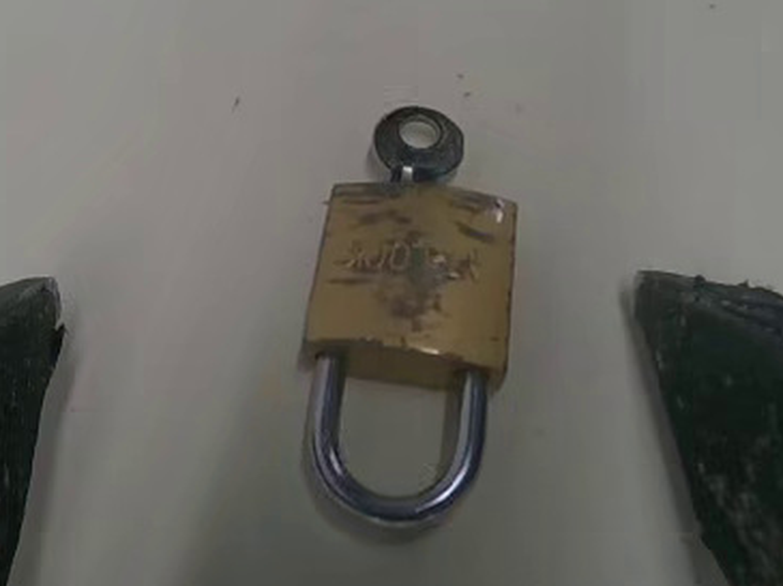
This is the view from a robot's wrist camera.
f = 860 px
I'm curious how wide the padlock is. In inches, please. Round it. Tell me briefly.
1 inch wide.

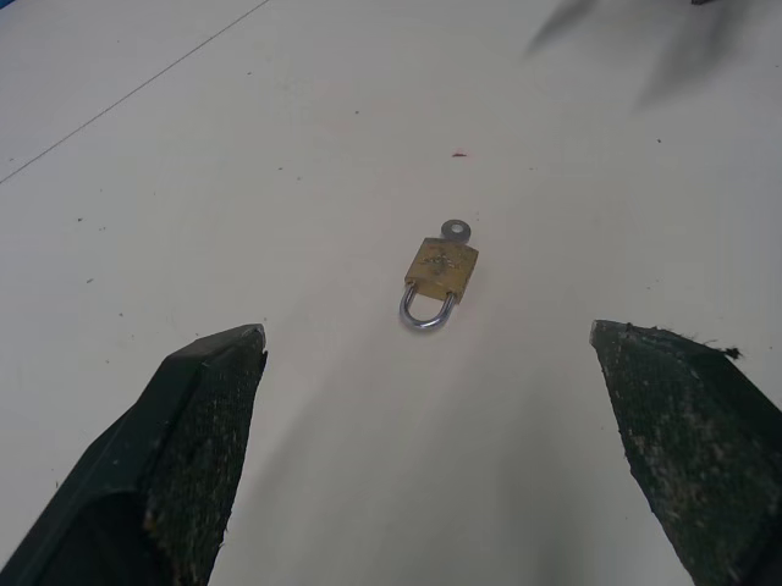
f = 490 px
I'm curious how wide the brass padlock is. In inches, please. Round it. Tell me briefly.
1 inch wide.

